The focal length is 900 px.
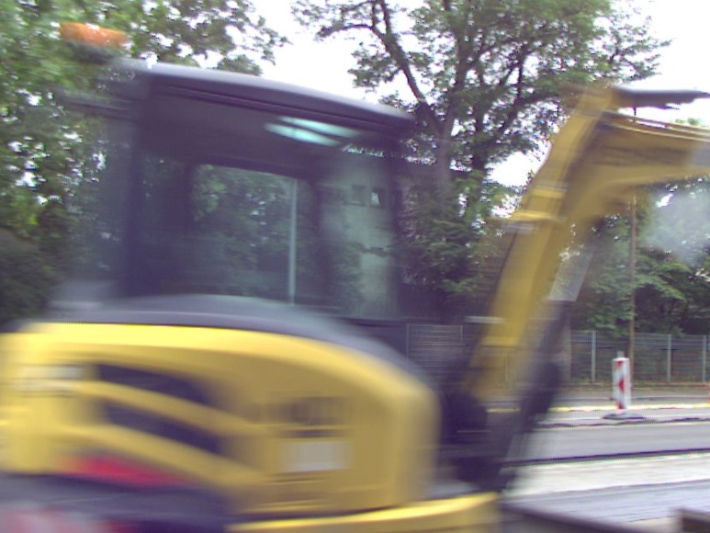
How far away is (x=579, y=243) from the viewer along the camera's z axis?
15.8 feet

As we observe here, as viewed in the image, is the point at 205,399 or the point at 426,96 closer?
the point at 205,399

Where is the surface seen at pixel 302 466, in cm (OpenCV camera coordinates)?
(-17, 62, 288)

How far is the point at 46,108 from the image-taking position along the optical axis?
3339 millimetres

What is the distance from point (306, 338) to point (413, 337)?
39.3 inches

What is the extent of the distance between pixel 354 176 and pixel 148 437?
1.39 m

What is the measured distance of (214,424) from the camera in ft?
9.19

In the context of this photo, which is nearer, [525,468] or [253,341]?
[253,341]

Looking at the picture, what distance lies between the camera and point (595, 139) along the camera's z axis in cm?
475

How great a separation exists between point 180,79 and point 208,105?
6.9 inches

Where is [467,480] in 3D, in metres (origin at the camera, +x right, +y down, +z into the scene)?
(0.49, 0.90, 3.96)

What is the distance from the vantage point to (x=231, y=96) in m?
3.57

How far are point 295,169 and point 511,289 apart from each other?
1125 mm

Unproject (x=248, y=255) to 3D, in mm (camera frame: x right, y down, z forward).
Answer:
(-383, -36, 3236)

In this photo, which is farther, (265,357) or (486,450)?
(486,450)

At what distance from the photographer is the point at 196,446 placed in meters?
2.99

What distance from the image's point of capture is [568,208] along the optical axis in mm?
4592

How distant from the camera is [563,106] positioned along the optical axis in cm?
482

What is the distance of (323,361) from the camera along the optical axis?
2.96 m

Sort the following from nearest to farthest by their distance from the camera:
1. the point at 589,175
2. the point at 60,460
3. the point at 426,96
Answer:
the point at 60,460 < the point at 426,96 < the point at 589,175

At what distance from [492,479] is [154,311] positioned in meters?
1.87

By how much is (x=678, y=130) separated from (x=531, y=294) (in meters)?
1.61

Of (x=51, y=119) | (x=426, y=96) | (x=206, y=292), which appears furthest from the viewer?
(x=426, y=96)
